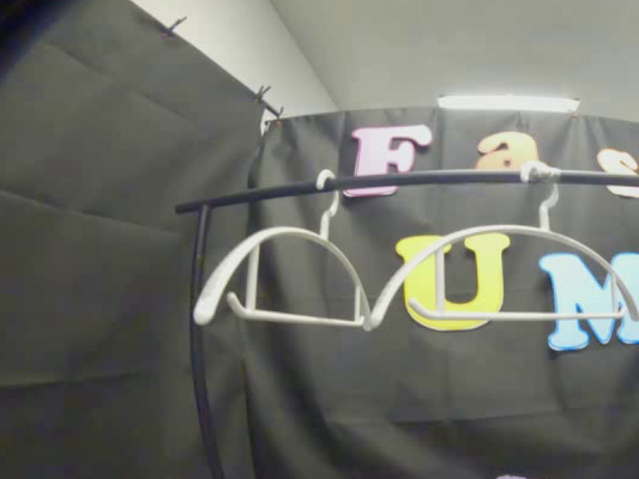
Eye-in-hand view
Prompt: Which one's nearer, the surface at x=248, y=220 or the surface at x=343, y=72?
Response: The surface at x=248, y=220.

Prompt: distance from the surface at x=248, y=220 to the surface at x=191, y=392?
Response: Approx. 0.64 m.

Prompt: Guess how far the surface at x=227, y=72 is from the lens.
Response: Approx. 1.30 m.

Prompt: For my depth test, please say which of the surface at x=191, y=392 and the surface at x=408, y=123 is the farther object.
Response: The surface at x=408, y=123.

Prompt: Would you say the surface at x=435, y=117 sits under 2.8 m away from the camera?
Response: Yes.

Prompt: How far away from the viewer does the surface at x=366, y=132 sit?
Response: Approx. 1.33 m.

